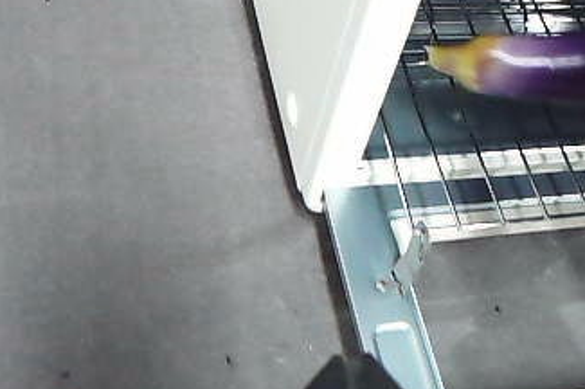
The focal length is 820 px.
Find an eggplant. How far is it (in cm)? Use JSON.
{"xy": [575, 71], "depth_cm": 33.9}
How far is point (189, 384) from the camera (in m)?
0.385
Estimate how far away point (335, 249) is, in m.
0.406
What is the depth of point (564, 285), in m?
0.466
